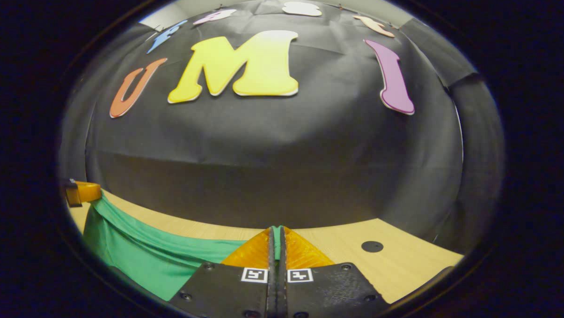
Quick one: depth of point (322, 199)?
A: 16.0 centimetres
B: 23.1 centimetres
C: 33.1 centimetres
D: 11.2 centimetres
C: 33.1 centimetres
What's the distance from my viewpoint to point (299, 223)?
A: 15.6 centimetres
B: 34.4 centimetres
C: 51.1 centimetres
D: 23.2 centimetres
B: 34.4 centimetres
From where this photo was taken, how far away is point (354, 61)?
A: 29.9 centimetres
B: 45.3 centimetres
A: 29.9 centimetres
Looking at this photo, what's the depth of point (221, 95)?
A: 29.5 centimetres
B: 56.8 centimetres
A: 29.5 centimetres
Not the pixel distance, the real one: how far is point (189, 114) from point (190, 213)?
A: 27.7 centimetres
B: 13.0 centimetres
A: 27.7 centimetres
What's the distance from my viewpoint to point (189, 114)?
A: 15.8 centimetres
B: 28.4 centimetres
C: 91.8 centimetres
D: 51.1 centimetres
B: 28.4 centimetres
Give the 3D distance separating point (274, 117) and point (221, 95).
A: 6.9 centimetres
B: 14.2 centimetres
B: 14.2 centimetres
